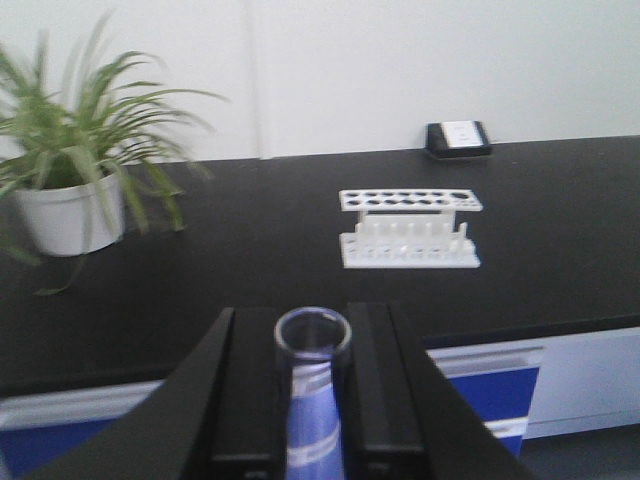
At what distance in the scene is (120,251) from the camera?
84.0 centimetres

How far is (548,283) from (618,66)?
890 mm

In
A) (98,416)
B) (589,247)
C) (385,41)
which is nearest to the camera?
(98,416)

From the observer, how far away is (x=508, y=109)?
1327 millimetres

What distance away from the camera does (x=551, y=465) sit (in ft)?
4.51

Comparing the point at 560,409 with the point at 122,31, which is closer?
the point at 122,31

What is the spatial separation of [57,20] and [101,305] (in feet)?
2.27

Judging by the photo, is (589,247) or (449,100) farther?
(449,100)

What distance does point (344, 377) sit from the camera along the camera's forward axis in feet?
0.33

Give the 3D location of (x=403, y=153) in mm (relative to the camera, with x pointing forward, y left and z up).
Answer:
(1300, -248, 170)

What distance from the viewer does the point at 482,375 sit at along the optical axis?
734 millimetres

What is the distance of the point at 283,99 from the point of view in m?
1.21

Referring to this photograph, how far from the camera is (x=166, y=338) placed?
2.107ft

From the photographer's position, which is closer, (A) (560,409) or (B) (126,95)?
(B) (126,95)

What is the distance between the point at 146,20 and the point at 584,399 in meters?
1.46

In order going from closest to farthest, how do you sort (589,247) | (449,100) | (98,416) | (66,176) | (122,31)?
(98,416), (66,176), (589,247), (122,31), (449,100)

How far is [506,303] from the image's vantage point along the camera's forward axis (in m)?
0.71

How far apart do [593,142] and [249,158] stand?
3.082 ft

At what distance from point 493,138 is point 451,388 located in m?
1.38

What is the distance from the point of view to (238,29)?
112.3 cm

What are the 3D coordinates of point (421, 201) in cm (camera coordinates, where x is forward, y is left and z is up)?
(80.2, -18.2, 2.7)

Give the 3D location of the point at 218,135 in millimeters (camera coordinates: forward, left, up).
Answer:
(1224, 226, 205)

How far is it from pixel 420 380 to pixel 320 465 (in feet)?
0.09
